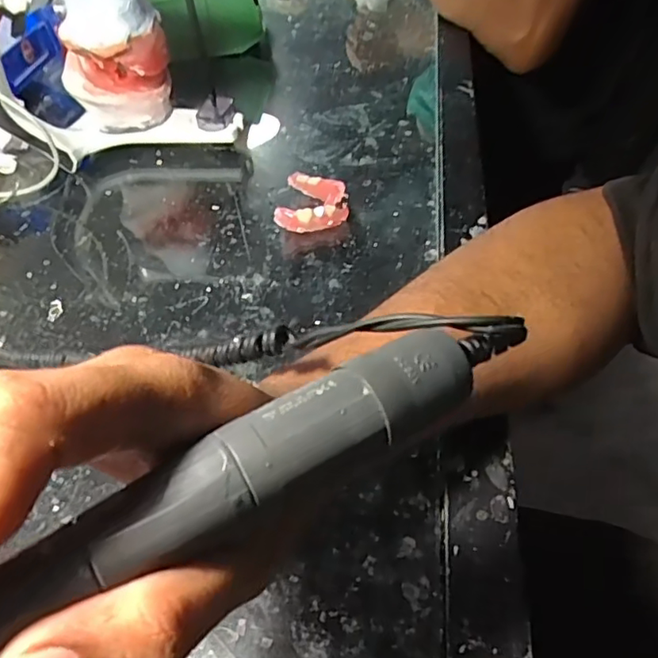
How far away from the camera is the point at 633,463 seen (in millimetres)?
1106

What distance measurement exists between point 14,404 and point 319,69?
1.856 ft

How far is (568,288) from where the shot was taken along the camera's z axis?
0.276m

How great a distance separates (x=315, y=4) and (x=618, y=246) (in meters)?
0.612

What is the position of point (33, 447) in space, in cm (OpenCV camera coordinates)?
(-5.6, 2.2, 11.0)

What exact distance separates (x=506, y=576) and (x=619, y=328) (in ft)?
0.443

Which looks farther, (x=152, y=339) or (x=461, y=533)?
(x=152, y=339)

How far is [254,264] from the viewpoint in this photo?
397mm

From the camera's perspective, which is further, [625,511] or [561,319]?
[625,511]

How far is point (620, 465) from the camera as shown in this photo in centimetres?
111.0

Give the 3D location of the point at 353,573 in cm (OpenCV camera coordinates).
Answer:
(1.1, 10.5, 25.0)

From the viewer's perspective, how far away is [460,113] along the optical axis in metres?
0.511

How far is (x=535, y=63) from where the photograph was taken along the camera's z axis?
24.46 inches

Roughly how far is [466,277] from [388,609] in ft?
0.487

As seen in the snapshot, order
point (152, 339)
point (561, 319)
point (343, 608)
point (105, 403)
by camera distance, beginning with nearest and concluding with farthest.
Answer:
point (105, 403) → point (343, 608) → point (561, 319) → point (152, 339)

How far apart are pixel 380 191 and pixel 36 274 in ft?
0.837

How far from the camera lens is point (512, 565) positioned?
248mm

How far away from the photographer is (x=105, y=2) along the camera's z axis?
0.411 metres

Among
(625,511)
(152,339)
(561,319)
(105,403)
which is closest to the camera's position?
(105,403)

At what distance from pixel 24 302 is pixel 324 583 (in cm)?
27.8

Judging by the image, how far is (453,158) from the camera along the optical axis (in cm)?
46.2

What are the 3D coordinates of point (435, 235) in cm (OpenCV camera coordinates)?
(7.3, -6.5, 40.0)

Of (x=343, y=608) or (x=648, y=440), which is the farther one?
(x=648, y=440)
